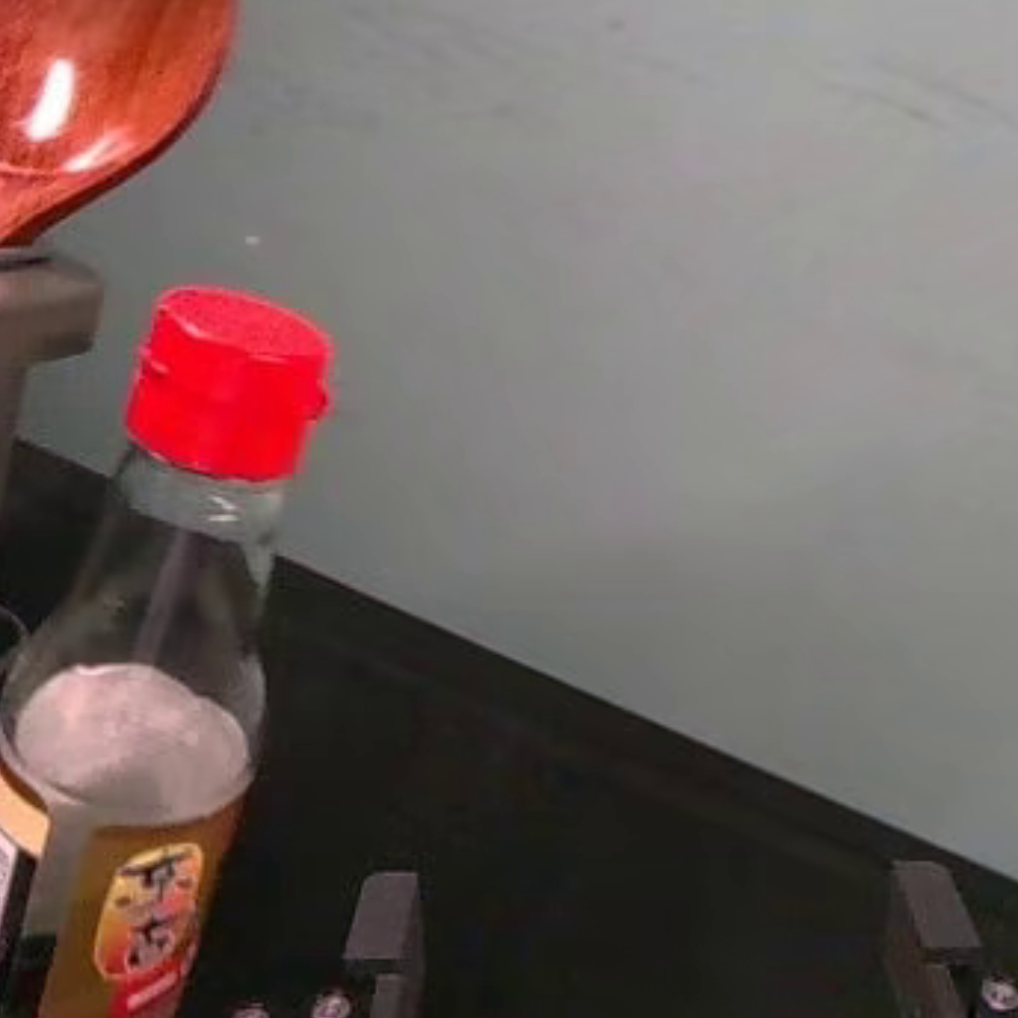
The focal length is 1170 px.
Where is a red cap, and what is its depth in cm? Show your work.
Position in the image: (232, 368)
Endpoints: (141, 363), (322, 408)
Size in the image = √((322 − 141)² + (408 − 363)²) = 187 px
Physical size ≈ 2.8 cm
Depth = focal length × physical size / size in the image = 1170 × 2.8 / 187 = 17.5 cm
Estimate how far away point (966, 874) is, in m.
0.44
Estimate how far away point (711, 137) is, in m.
0.68
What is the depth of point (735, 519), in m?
0.74
